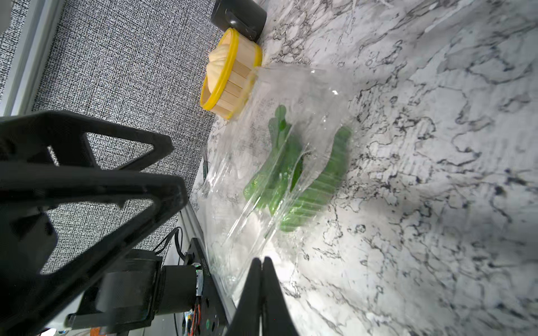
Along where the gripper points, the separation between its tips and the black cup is 40 cm.
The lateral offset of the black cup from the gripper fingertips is 5 cm left.
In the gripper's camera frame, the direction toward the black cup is up.
